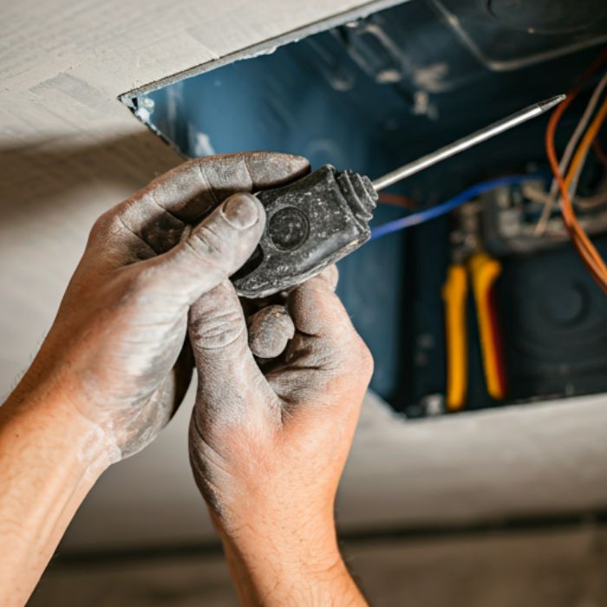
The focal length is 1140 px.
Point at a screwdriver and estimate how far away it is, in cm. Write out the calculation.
Position in the image: (336, 214)
Endpoints: (231, 277), (562, 94)
Size in the image = sqrt((562 - 231)**2 + (277 - 94)**2) = 378 px
Physical size ~ 17.2 cm
Distance = focal length * physical size / size in the image = 1140 * 17.2 / 378 = 51.9 cm
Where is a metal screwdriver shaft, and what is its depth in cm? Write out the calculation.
Position in the image: (466, 141)
Endpoints: (373, 186), (564, 96)
Size in the image = sqrt((564 - 373)**2 + (186 - 96)**2) = 211 px
Physical size ~ 9.7 cm
Distance = focal length * physical size / size in the image = 1140 * 9.7 / 211 = 52.4 cm
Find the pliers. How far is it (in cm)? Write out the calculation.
Position in the image: (486, 316)
Endpoints: (463, 407), (470, 208)
Size in the image = sqrt((470 - 463)**2 + (407 - 208)**2) = 199 px
Physical size ~ 13.5 cm
Distance = focal length * physical size / size in the image = 1140 * 13.5 / 199 = 77.3 cm
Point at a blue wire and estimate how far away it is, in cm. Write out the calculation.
Position in the image: (447, 204)
Endpoints: (371, 235), (543, 176)
Size in the image = sqrt((543 - 371)**2 + (235 - 176)**2) = 182 px
Physical size ~ 12.5 cm
Distance = focal length * physical size / size in the image = 1140 * 12.5 / 182 = 78.3 cm
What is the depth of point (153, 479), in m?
0.98
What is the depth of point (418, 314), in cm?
81.3
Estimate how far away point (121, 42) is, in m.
0.50
